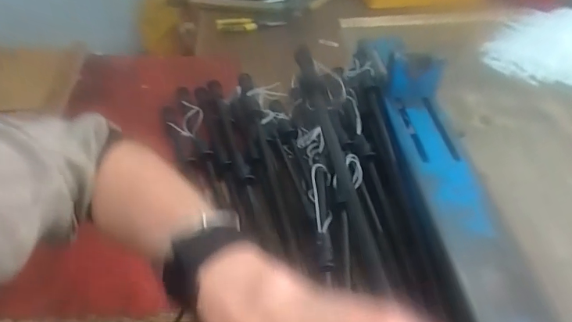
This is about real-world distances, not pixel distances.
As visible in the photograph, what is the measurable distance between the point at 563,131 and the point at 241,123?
501mm

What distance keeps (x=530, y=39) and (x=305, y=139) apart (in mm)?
552

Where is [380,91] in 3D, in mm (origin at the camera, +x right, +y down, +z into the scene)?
(132, -98, 615)

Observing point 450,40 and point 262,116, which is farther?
point 450,40

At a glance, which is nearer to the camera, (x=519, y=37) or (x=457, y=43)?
(x=519, y=37)

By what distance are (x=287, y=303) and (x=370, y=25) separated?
84.6 centimetres

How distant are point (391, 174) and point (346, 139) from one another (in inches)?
3.11

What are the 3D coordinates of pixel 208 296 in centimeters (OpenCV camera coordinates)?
(-4.3, 7.5, 24.3)

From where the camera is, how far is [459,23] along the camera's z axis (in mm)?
996

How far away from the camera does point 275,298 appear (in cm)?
23.7

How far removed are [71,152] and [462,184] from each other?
0.40m

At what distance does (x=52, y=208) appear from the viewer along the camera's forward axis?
288mm

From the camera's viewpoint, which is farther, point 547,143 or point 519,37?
point 519,37

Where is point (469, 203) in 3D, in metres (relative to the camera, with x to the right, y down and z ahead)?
(0.199, 0.046, 0.479)

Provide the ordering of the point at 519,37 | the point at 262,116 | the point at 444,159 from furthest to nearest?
the point at 519,37, the point at 262,116, the point at 444,159

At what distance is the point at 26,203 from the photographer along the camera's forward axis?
0.873ft

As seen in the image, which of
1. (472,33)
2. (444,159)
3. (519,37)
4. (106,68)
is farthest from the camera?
(472,33)

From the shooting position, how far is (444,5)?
1045mm

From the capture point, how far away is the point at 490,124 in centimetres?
71.4

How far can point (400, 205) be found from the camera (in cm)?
57.7

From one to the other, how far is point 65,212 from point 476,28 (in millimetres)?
982

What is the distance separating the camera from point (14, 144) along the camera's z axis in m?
0.27

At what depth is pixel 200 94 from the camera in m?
0.68
